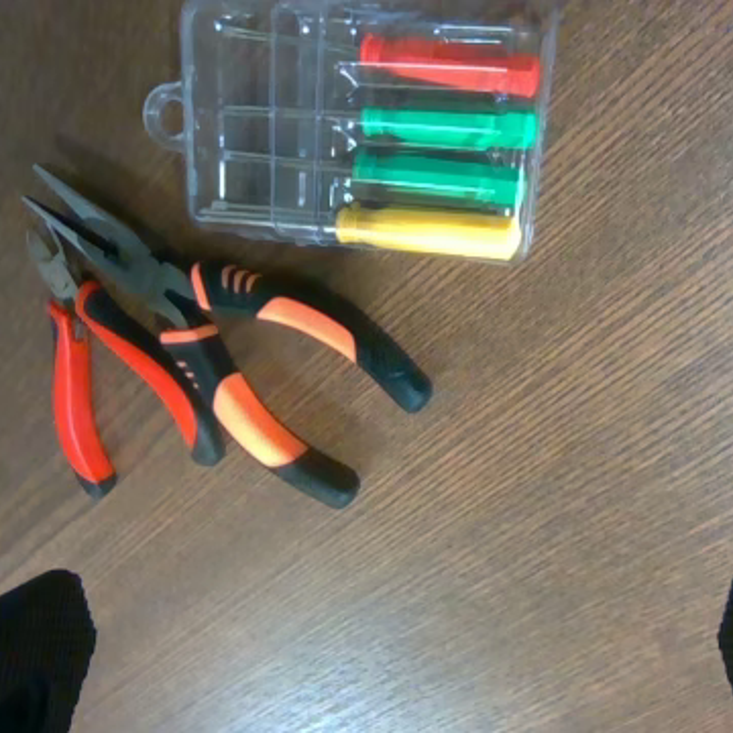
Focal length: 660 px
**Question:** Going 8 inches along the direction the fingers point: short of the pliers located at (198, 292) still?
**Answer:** No.

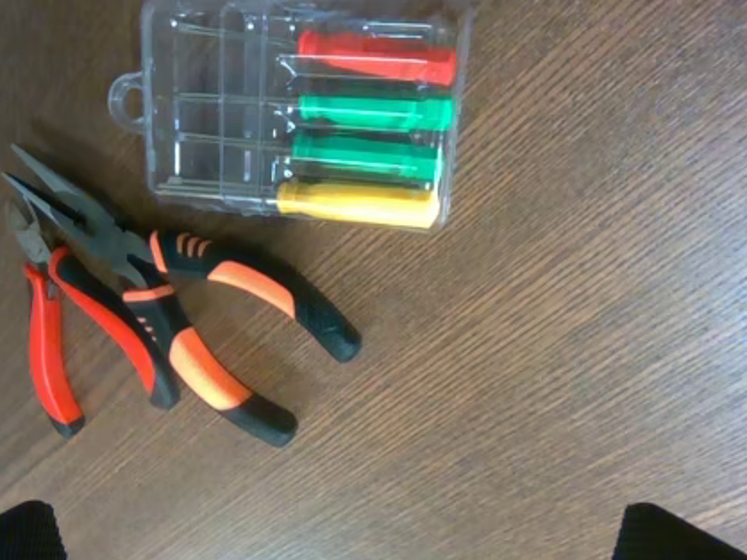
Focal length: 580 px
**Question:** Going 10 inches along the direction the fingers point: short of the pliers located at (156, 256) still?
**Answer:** No.

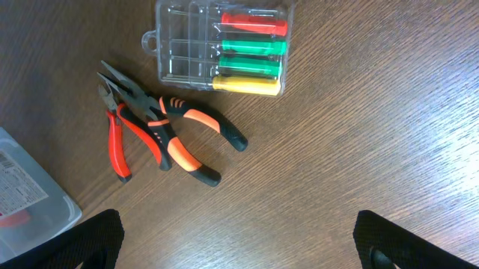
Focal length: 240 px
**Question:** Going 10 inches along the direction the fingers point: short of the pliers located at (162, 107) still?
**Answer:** No.

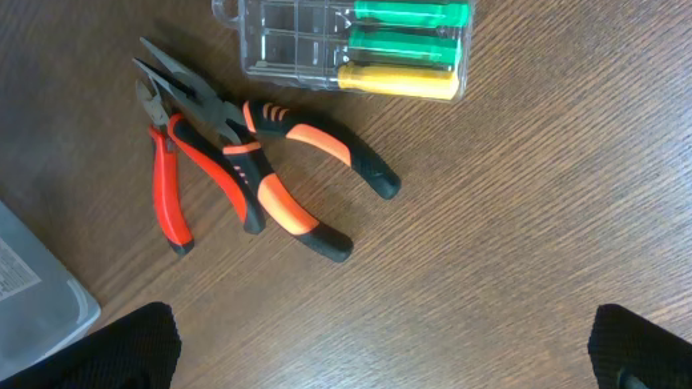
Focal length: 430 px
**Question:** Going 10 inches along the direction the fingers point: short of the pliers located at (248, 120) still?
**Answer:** No.

